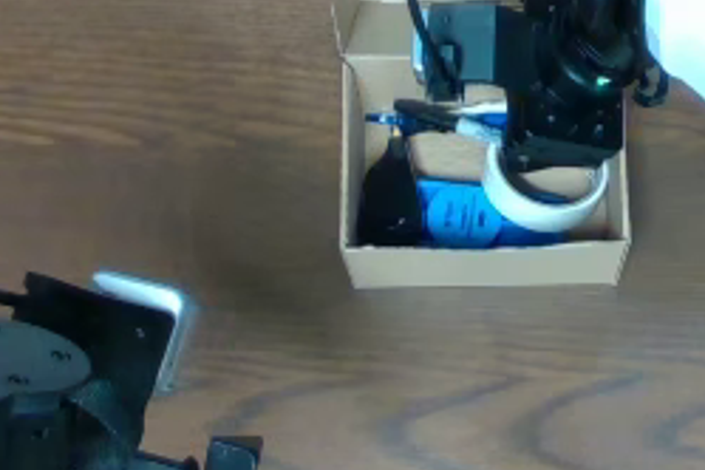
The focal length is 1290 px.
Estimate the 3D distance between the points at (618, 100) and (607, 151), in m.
0.037
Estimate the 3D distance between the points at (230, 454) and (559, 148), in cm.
31.9
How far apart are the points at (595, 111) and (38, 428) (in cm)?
43.9
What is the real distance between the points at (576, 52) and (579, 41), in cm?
0.9
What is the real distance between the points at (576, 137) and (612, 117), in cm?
3.1
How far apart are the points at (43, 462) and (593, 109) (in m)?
0.432
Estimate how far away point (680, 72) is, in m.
0.618
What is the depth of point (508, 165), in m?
0.847
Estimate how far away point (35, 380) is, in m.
0.420
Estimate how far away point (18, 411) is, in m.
0.411
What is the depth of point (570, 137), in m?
0.769
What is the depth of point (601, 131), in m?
0.778
